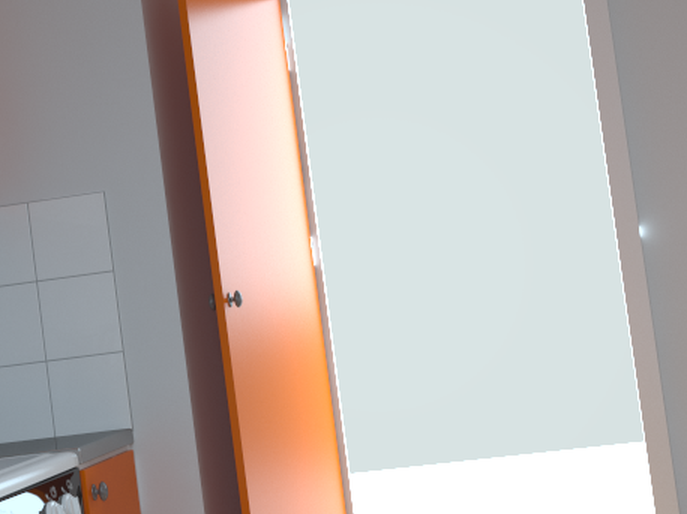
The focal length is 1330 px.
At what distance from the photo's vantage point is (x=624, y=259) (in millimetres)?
3771

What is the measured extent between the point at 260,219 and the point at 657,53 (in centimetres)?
128

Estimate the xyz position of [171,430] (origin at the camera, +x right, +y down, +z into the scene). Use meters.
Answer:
(-0.39, 0.40, 3.03)

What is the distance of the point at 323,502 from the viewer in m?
3.61

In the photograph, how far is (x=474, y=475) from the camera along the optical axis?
1552 cm

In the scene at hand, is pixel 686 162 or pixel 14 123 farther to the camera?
pixel 686 162

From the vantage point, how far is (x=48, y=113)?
10.1ft

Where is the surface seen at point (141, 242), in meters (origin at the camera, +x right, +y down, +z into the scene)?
(-0.46, -0.03, 3.05)

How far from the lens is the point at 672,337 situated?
3.78 meters

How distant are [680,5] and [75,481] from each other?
222 cm

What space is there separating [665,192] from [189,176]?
1385mm

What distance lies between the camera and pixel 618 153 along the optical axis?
3778 millimetres

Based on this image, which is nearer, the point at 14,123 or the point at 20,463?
the point at 20,463

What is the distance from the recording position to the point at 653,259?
379 cm

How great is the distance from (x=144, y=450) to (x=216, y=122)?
2.57 ft

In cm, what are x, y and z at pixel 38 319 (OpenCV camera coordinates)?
(-71, 15, 308)

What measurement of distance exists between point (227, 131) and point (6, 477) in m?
1.16

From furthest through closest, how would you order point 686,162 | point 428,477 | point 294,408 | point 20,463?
1. point 428,477
2. point 686,162
3. point 294,408
4. point 20,463

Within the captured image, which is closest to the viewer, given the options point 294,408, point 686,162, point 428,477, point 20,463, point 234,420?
point 20,463

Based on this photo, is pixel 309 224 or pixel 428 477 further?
pixel 428 477

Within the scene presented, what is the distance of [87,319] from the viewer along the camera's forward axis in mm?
3061

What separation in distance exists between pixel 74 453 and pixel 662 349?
183cm

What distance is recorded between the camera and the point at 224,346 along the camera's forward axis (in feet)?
9.86
